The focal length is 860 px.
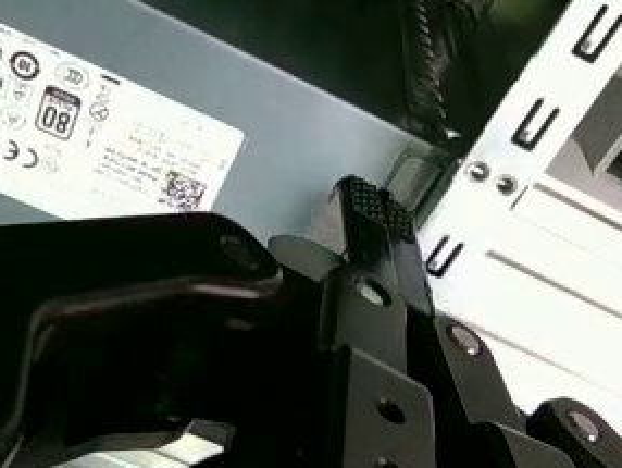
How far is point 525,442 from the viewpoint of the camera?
0.330 feet

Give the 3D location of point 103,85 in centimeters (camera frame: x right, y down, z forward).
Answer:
(-4.8, -3.4, 20.1)

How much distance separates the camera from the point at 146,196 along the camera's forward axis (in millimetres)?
215

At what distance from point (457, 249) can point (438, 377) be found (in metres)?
0.09

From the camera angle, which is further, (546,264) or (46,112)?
(546,264)

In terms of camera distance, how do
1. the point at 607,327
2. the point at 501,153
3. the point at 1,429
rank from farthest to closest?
the point at 607,327 > the point at 501,153 > the point at 1,429

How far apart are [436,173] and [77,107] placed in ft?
0.28

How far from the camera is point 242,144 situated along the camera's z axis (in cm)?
20.6

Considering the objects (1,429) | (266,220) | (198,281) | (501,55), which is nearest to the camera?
(1,429)

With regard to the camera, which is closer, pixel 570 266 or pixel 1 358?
pixel 1 358

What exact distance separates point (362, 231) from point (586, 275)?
0.946 ft

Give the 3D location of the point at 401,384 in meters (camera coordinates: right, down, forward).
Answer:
(0.011, 0.018, 0.101)

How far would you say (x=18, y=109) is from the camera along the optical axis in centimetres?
20.5

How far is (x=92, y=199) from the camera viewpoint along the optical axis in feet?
0.71

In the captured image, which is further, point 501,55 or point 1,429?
point 501,55

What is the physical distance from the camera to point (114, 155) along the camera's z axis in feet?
0.69

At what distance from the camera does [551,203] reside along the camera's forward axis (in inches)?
15.29

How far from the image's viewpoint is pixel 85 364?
0.318ft

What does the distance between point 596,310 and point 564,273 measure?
2.8 cm

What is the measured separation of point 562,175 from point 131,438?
1.009 ft

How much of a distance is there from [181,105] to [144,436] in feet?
0.37

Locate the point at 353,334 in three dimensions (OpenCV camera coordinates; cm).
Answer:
(0.6, 1.3, 11.3)

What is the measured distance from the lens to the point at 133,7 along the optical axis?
192mm
